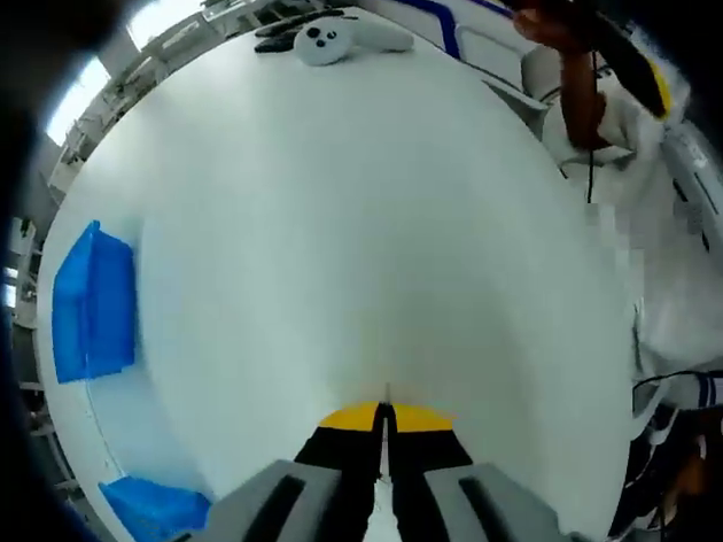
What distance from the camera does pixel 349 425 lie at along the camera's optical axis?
0.254ft

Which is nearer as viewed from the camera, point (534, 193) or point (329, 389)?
point (329, 389)

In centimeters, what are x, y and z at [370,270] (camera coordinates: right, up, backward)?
(0.5, 0.0, -13.7)

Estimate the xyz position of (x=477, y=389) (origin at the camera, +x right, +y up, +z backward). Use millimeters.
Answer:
(68, -69, -118)

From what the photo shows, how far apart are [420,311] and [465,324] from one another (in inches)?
1.11

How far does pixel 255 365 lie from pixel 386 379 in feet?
0.25

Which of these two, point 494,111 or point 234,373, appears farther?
point 494,111

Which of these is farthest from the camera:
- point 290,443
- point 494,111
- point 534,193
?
point 494,111

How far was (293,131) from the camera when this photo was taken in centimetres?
16.8

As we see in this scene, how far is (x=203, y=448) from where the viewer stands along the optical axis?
0.11 m

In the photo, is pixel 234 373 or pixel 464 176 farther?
pixel 464 176

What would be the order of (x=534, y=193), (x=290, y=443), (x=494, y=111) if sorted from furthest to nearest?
1. (x=494, y=111)
2. (x=534, y=193)
3. (x=290, y=443)

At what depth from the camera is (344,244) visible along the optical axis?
14.1 cm

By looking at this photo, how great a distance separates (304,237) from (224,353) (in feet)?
0.29

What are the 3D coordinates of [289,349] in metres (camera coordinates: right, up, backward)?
(-0.041, -0.043, -0.127)

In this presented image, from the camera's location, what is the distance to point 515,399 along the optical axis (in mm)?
115

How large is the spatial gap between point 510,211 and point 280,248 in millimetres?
157

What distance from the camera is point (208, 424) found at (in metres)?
0.11

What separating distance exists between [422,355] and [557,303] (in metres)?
0.11

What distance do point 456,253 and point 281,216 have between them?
11.1 cm

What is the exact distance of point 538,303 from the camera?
0.13 m

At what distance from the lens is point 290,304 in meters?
0.13

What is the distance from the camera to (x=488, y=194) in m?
0.15
